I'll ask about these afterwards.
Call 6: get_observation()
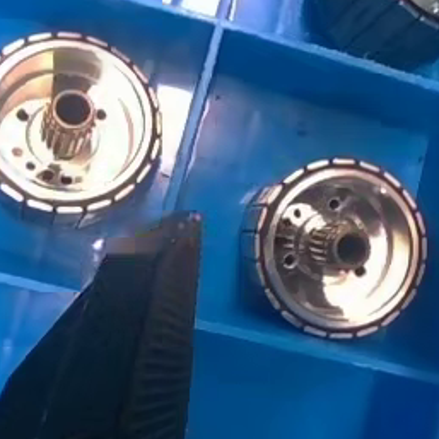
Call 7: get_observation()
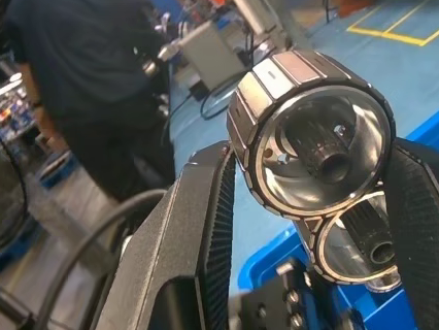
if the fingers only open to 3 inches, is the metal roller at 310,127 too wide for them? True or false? False.
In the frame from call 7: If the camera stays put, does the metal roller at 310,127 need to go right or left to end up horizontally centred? Left.
